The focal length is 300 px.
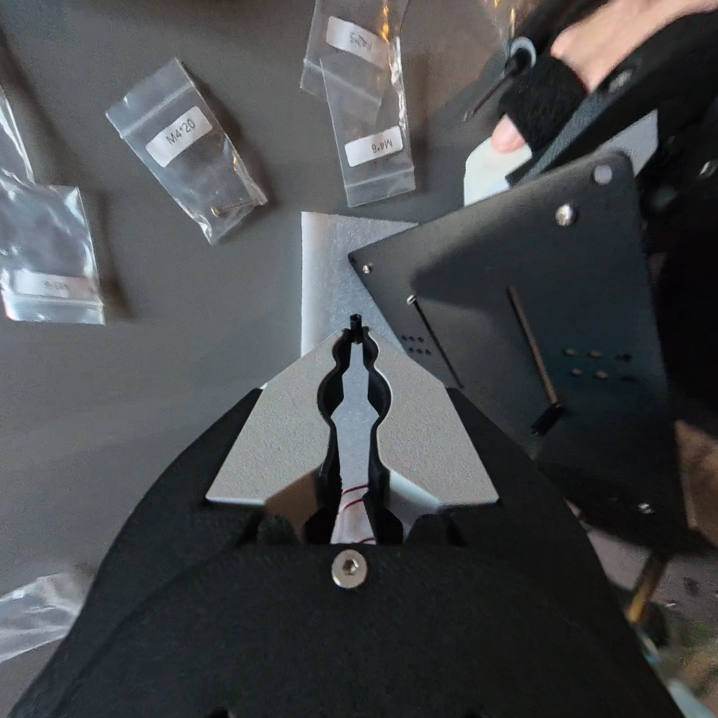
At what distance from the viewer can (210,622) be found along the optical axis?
0.146 ft

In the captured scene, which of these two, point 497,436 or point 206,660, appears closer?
point 206,660

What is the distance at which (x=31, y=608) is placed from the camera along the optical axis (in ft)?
0.70

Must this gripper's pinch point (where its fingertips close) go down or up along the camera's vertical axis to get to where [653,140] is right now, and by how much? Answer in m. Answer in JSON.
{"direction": "up", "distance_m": 0.057}

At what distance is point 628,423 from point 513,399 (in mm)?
47

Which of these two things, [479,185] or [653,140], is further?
[479,185]

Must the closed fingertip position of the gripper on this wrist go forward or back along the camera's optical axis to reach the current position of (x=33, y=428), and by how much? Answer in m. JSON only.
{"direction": "forward", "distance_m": 0.021}

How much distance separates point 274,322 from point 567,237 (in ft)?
0.49

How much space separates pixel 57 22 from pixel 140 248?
0.08 meters

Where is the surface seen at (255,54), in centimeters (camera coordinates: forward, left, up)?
(13.6, 4.6, 13.7)

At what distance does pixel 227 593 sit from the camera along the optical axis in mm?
47

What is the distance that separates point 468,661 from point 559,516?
0.112ft

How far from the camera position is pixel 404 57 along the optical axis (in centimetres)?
14.9

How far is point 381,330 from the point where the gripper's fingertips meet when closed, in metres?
0.05

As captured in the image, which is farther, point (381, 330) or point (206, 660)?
point (381, 330)

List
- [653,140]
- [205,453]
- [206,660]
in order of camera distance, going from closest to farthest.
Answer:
[206,660]
[205,453]
[653,140]

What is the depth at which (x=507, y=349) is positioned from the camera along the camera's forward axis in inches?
5.22

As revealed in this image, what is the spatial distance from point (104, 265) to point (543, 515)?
0.674 ft

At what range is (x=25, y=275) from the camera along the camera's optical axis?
144 millimetres

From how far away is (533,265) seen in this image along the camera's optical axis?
9.8cm

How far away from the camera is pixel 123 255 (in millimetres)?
153

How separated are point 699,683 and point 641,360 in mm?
3171

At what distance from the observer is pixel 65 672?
4.3 centimetres

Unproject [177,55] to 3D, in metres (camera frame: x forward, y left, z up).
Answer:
(0.130, 0.078, 0.131)

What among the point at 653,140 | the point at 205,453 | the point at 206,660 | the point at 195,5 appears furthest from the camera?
the point at 195,5

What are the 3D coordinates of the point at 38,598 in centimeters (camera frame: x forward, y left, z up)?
(21.0, 22.4, -16.8)

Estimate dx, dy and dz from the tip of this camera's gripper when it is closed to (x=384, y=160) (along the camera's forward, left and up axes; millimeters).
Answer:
(9, -14, 92)
